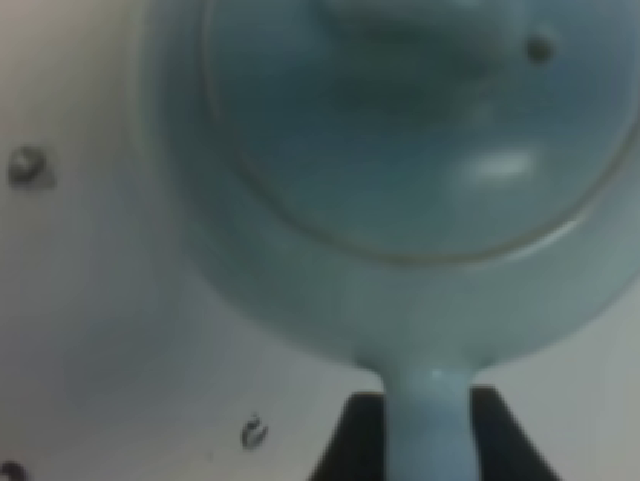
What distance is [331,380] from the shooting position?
0.315m

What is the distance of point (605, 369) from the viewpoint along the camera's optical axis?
37.9 centimetres

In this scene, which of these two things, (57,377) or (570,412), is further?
(570,412)

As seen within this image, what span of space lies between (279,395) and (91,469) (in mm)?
61

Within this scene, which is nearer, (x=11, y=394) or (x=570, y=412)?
(x=11, y=394)

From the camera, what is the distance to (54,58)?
0.767ft

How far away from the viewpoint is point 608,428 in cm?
39.0

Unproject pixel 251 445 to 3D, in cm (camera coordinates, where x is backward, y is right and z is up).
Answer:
(-30.6, -2.2, -6.6)

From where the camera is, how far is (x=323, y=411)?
0.318 m

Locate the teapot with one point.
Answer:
[427,58]

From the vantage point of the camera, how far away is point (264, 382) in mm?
302

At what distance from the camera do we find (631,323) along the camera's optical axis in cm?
37.9

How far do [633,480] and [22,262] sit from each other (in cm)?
28.4

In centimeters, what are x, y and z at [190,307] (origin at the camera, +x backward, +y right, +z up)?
(-27.7, -3.8, -1.9)

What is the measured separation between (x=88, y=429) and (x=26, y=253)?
0.191 feet

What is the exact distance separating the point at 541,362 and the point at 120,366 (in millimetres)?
165

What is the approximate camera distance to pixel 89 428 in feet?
0.900
